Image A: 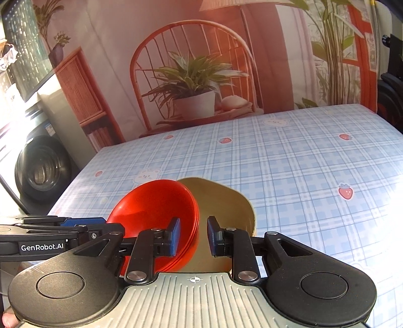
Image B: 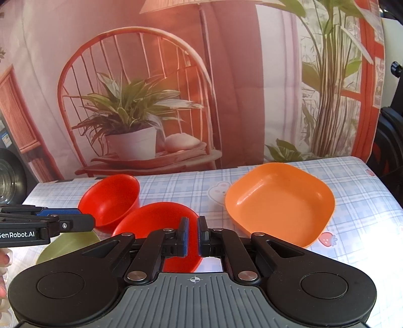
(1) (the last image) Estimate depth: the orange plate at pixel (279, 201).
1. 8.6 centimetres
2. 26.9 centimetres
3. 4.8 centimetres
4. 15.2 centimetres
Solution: 2. 26.9 centimetres
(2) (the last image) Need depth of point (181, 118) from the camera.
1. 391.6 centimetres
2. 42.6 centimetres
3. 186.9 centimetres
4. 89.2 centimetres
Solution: 2. 42.6 centimetres
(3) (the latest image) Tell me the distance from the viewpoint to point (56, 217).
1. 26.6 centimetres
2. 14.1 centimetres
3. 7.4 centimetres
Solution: 2. 14.1 centimetres
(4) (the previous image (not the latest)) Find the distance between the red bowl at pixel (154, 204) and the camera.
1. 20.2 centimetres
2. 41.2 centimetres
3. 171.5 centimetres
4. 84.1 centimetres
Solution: 1. 20.2 centimetres
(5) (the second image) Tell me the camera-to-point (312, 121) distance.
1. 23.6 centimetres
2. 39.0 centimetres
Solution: 2. 39.0 centimetres
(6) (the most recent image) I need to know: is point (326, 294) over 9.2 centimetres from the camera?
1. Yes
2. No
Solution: 2. No
